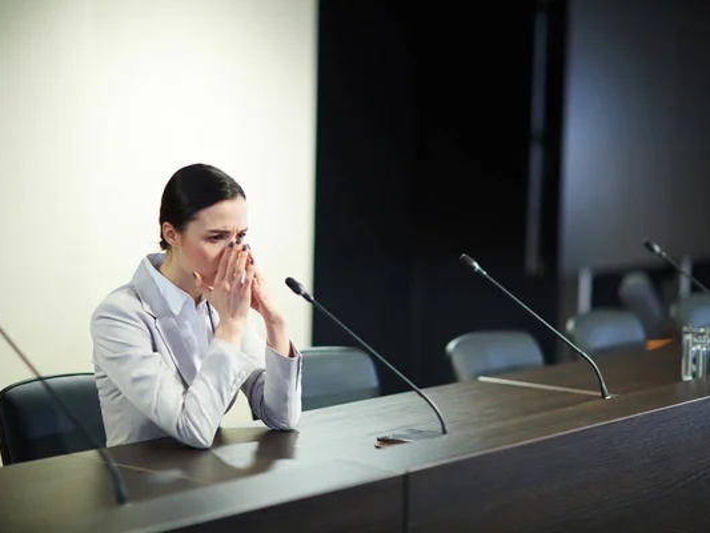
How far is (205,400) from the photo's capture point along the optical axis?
2336mm

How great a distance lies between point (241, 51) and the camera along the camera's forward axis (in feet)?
14.5

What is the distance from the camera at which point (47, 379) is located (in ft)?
9.02

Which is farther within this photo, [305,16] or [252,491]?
[305,16]

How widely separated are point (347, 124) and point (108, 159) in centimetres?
174

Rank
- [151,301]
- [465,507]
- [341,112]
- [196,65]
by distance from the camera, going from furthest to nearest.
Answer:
[341,112], [196,65], [151,301], [465,507]

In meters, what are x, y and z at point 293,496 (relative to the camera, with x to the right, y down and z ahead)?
(-0.09, 0.35, 1.81)

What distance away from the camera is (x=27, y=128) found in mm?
3738

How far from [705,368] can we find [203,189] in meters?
1.64

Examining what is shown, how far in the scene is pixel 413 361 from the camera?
6.02 meters

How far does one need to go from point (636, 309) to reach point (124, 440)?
393cm

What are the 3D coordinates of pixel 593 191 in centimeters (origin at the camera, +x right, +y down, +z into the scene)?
(110, -35, 550)

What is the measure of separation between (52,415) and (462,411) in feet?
3.16

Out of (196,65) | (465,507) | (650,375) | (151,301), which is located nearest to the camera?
(465,507)

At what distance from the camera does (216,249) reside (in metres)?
2.49

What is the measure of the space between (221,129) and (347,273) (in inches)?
56.3

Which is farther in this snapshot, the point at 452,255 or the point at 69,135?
the point at 452,255

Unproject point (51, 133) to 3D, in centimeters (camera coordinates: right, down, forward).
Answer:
(-97, -43, 381)

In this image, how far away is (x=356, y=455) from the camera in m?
2.17

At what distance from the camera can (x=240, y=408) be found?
14.9 ft

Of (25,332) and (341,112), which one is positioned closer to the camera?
(25,332)

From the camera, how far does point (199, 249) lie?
2494 mm

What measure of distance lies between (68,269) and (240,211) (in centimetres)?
156
